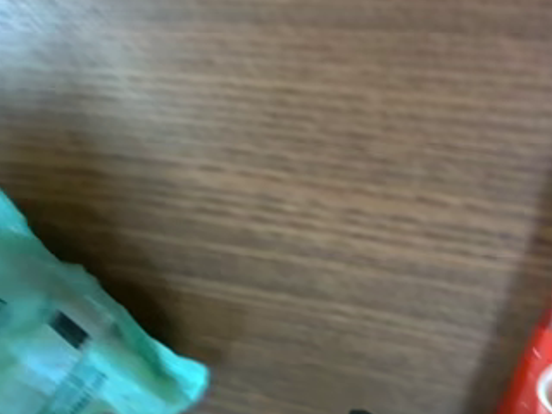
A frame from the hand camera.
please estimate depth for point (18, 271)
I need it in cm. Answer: Somewhere near 13.5 centimetres.
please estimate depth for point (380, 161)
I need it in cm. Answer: Somewhere near 14.9 centimetres.
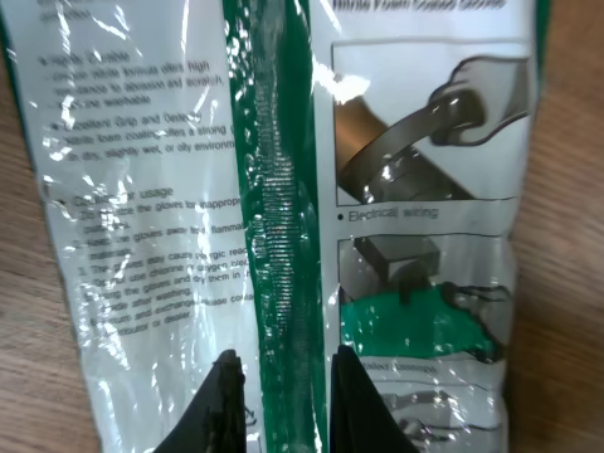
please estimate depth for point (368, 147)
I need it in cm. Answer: Somewhere near 10.1 centimetres.
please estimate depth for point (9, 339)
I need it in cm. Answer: Somewhere near 12.5 centimetres.
